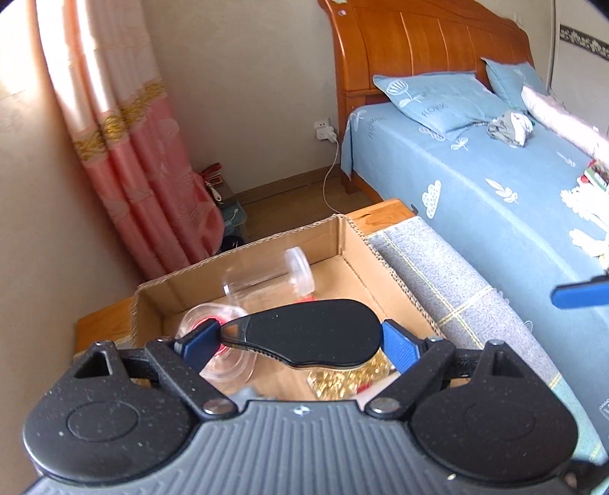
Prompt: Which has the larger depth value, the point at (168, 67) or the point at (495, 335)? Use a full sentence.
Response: Comparing the point at (168, 67) with the point at (495, 335), the object at greater depth is the point at (168, 67).

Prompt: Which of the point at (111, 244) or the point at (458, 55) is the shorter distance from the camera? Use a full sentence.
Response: Of the two, the point at (111, 244) and the point at (458, 55), the one nearest the camera is the point at (111, 244).

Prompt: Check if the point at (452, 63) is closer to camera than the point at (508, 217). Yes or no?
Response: no

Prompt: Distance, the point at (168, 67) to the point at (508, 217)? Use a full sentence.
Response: The point at (508, 217) lies at a distance from the point at (168, 67) of about 125.6 centimeters.

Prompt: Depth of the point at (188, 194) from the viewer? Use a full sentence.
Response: The estimated depth of the point at (188, 194) from the camera is 88.2 centimeters.

